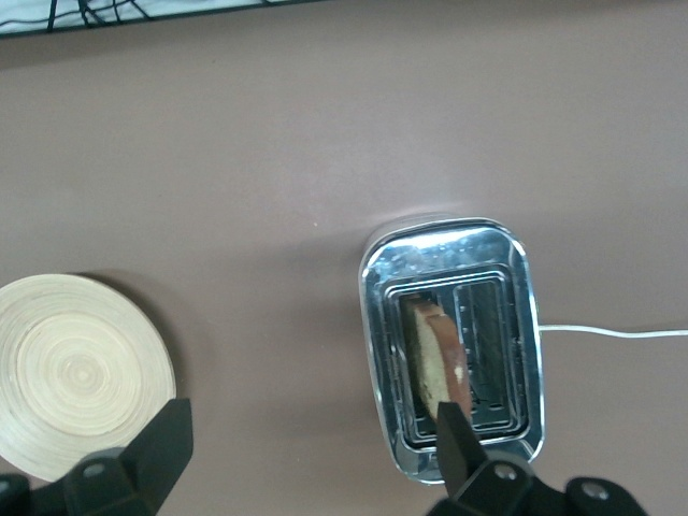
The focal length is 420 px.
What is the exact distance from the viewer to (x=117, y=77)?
1.786 ft

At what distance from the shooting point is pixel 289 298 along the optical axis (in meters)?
0.568

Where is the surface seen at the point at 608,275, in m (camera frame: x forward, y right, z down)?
(0.541, 0.344, 0.021)

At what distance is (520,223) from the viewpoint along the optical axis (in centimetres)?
53.9

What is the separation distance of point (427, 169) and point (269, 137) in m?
0.210

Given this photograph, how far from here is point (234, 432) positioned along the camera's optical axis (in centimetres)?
59.8

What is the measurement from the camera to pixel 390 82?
526 millimetres

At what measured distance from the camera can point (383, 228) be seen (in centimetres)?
54.7

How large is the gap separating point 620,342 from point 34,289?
2.596ft

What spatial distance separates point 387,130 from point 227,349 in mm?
369

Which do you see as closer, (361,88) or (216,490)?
(361,88)

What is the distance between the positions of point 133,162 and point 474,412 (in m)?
0.522

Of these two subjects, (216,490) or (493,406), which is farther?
(216,490)

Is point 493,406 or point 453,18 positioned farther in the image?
point 453,18

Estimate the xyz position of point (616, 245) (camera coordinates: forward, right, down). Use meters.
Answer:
(0.536, 0.351, -0.018)

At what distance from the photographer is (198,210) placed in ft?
1.839

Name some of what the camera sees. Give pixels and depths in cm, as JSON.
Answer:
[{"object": "bread", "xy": [435, 360], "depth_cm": 34.1}, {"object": "toaster", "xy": [492, 344], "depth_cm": 41.5}, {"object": "plate", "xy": [75, 371], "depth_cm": 59.1}]

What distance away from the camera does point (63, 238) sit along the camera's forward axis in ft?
1.891
